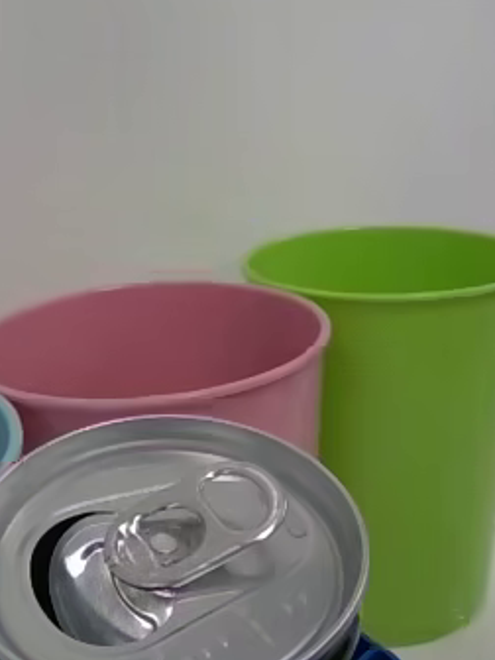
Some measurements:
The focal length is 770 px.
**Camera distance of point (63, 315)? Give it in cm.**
40.7 cm

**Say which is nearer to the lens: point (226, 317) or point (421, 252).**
point (226, 317)

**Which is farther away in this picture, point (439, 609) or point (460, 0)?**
point (460, 0)

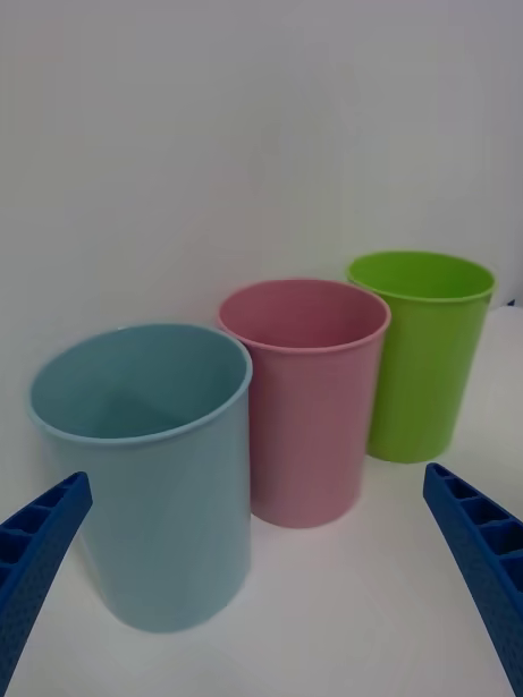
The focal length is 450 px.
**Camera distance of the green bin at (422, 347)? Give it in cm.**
46.7 cm

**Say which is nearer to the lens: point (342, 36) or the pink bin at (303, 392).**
the pink bin at (303, 392)

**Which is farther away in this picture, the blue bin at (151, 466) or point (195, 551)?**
point (195, 551)

